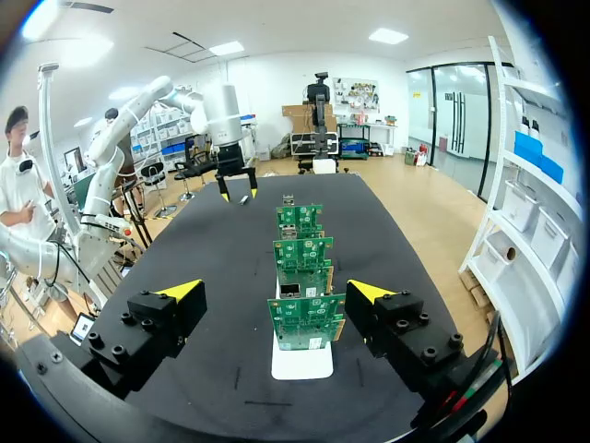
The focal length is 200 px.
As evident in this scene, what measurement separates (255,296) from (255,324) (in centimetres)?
5.6

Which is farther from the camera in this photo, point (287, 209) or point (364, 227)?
point (364, 227)

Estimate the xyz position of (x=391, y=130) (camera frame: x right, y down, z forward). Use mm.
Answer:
(2542, -1989, 3748)

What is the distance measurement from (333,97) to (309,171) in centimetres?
200.1

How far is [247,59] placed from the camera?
3.193 meters

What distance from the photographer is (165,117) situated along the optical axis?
12.040ft

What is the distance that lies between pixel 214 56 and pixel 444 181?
5353mm

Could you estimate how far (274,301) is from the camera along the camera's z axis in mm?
141

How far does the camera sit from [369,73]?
3.156 metres

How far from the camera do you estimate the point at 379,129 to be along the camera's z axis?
3777 mm

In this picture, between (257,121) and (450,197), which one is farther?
(257,121)

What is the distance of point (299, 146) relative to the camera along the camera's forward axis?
347.5cm

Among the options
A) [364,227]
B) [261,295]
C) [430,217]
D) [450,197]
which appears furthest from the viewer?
[450,197]

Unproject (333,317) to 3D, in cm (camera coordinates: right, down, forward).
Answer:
(4.5, 9.3, 15.4)

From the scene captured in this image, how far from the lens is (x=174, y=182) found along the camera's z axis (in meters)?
3.696

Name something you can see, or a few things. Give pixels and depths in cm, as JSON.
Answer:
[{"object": "boards", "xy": [304, 318], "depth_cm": 15.5}, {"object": "white stand", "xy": [302, 363], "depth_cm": 19.8}]

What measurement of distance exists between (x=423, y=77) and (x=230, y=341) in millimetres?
5046

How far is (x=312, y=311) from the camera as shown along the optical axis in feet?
0.486
